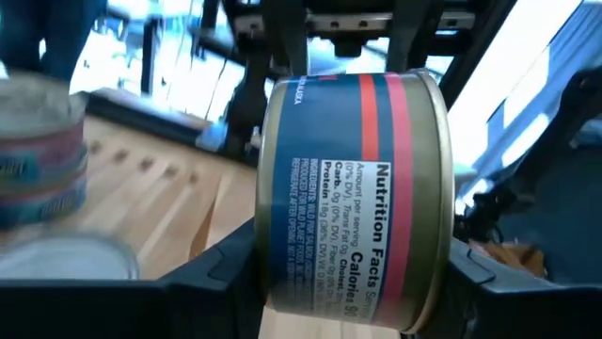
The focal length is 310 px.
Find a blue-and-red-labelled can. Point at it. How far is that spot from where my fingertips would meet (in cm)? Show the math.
Where the fingertips would meet: pixel (331, 225), depth ≈ 11.0 cm
Blue-and-red-labelled can: pixel (354, 211), depth ≈ 6.7 cm
Ahead = object depth - fingertip depth = 6.7 - 11.0 = -4.3 cm
Right of the fingertips ≈ 0.1 cm
Down from the fingertips ≈ -1.0 cm
Straight-line distance = √(ahead² + right² + down²) = √((-4.3)² + 0.1² + (-1.0)²) = 4.4 cm
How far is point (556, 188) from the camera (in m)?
1.170
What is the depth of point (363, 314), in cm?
7.8
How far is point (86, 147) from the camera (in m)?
0.252
